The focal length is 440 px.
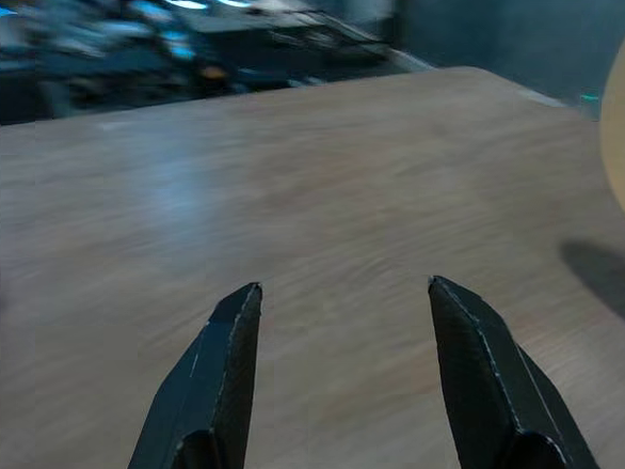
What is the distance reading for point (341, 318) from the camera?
220 millimetres

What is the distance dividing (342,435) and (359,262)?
106 millimetres

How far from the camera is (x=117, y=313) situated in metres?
0.215

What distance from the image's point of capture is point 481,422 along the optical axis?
0.074 m

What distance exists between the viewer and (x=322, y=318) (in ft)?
0.719

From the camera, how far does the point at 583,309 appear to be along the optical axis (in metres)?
0.231

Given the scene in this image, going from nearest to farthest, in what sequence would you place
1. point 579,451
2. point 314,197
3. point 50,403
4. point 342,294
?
point 579,451
point 50,403
point 342,294
point 314,197

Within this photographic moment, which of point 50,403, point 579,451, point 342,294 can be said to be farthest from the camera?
point 342,294

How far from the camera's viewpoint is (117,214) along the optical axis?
28.1cm

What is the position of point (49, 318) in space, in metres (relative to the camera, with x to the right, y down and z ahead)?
(-0.127, 0.041, 0.210)

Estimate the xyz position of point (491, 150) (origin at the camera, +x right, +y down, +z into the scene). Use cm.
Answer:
(15.6, -7.3, 38.2)

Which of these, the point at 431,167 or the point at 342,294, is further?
the point at 431,167

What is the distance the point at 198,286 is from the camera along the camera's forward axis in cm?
23.2

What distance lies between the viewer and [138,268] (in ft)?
0.792

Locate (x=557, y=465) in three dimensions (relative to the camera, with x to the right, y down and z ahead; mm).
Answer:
(35, 33, 63)

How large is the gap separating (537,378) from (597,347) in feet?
0.576

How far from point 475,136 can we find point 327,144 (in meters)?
0.142

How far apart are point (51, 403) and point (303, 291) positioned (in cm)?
12.3

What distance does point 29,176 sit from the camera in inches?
12.27

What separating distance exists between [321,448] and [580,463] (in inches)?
4.73

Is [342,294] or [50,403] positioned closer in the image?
[50,403]

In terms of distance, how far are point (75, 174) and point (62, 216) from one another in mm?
53

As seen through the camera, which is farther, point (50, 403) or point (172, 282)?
point (172, 282)
